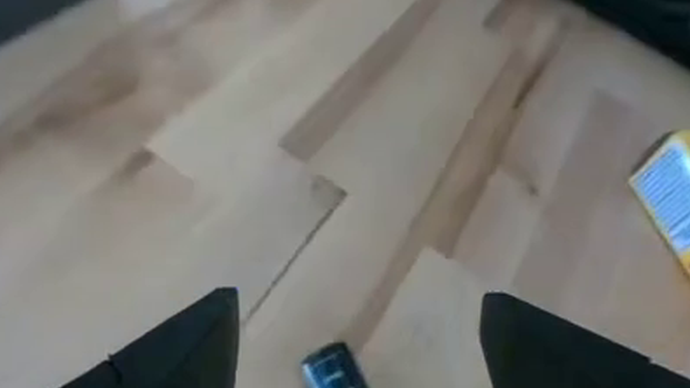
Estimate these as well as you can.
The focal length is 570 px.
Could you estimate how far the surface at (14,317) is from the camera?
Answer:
7.7 inches, roughly.
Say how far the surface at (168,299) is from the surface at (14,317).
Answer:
Approximately 2.2 inches.
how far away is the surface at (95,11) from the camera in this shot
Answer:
Close to 11.5 inches.
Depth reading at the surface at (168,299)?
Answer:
Somewhere near 8.5 inches.
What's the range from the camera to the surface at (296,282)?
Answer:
I'd estimate 9.4 inches.
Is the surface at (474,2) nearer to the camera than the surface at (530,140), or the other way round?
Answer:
That would be the surface at (530,140).
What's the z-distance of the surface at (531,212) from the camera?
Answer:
It's roughly 12.0 inches from the lens.
